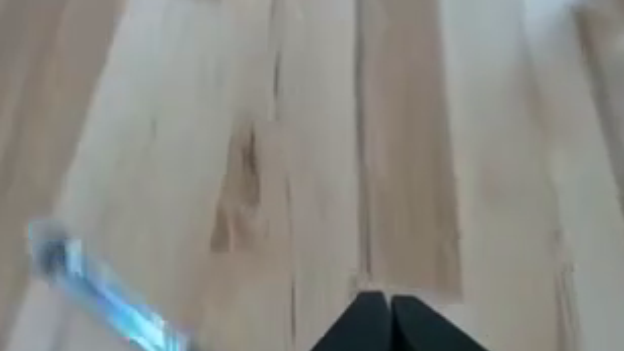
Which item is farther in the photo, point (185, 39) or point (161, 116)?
point (185, 39)

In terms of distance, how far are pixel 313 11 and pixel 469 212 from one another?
0.343 ft

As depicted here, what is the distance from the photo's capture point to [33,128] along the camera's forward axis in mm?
191

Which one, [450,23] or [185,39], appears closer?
[185,39]

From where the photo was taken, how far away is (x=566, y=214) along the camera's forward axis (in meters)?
0.27

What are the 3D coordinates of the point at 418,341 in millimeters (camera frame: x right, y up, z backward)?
(14, -22, -83)

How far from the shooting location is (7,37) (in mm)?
206

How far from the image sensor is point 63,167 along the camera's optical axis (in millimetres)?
188

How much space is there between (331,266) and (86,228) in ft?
0.24

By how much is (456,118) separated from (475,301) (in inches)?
3.36

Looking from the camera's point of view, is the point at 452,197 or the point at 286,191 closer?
the point at 286,191

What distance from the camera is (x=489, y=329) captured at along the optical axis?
21.5cm

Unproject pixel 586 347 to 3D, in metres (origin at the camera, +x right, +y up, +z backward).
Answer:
(0.098, -0.062, -0.229)

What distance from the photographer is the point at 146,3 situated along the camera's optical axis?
239 mm

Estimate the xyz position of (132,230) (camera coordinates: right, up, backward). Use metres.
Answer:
(-0.050, -0.016, -0.185)

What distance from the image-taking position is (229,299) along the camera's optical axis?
7.26 inches

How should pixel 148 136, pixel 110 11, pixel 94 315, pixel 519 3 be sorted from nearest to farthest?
1. pixel 94 315
2. pixel 148 136
3. pixel 110 11
4. pixel 519 3

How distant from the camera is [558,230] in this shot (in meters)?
0.26

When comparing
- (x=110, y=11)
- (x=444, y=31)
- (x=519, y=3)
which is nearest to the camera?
(x=110, y=11)

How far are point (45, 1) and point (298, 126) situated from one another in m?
0.09

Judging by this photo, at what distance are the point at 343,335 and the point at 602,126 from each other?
0.895 ft

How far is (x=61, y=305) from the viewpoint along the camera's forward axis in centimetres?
16.5

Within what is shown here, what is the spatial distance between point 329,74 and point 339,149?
37 mm
